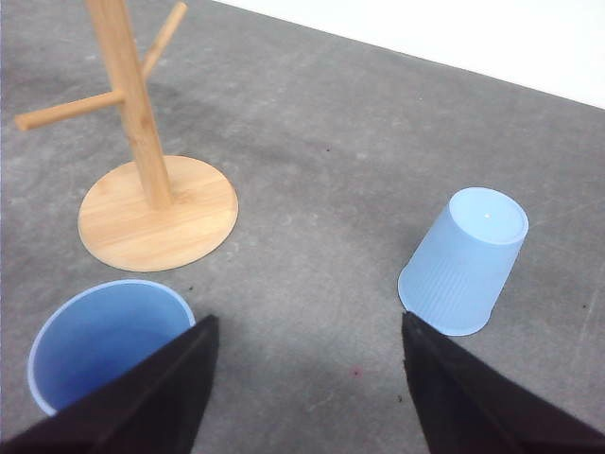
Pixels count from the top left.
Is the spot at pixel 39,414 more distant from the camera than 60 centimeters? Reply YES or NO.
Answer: NO.
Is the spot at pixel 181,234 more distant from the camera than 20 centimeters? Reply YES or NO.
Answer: YES.
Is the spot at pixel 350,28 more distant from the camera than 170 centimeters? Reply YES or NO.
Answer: NO.
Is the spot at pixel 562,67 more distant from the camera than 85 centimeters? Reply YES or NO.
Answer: NO.
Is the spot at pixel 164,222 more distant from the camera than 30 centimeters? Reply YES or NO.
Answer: YES.
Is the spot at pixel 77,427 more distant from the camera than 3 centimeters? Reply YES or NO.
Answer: YES.
